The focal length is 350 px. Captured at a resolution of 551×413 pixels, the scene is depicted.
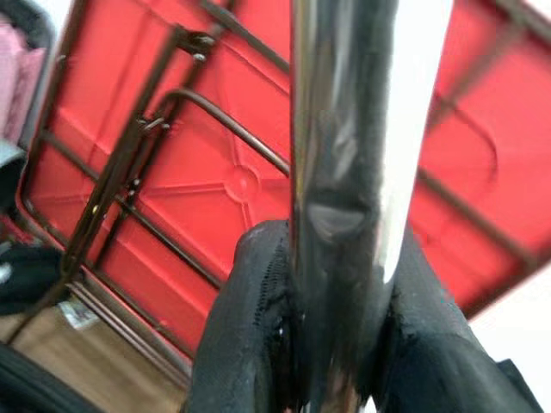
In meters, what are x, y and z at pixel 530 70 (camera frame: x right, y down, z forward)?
(0.328, -0.168, 0.448)

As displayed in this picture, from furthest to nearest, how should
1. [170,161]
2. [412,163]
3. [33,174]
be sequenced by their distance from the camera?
[33,174], [170,161], [412,163]

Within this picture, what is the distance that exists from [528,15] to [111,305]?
0.91 m

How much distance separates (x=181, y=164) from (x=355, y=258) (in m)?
0.62

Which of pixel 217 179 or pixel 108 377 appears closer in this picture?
pixel 217 179

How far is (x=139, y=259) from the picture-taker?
0.74 meters

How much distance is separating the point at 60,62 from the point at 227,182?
1.300ft

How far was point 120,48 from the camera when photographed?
0.62 m

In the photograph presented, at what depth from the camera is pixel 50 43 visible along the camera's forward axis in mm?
751

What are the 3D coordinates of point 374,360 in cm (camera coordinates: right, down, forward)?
(1.9, 3.0, 6.5)

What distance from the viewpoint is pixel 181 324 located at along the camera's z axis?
75.6cm

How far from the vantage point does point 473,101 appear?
1.564 ft

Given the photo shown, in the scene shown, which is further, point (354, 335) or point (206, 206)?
point (206, 206)

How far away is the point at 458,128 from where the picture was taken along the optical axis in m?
0.49

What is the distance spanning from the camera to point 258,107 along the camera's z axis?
0.57m

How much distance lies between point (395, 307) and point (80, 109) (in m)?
0.78

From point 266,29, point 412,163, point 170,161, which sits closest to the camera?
point 412,163

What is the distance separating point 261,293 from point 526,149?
1.772 ft

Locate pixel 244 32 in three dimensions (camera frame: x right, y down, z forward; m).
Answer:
(-0.046, -0.262, 0.540)

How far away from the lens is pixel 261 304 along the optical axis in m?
0.07

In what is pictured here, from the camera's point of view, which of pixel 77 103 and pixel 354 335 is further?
pixel 77 103

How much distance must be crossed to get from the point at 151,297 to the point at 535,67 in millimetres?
776

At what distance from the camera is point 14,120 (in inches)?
31.22
